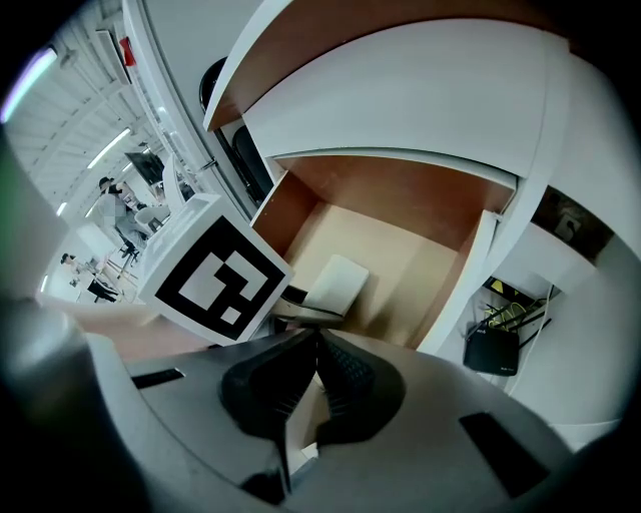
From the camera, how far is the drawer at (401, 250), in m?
0.200 m
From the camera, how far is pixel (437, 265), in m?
0.168 m
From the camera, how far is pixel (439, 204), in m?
0.115 m
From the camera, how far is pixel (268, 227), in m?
0.275 m
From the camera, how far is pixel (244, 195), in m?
0.485 m
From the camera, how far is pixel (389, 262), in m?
0.205 m
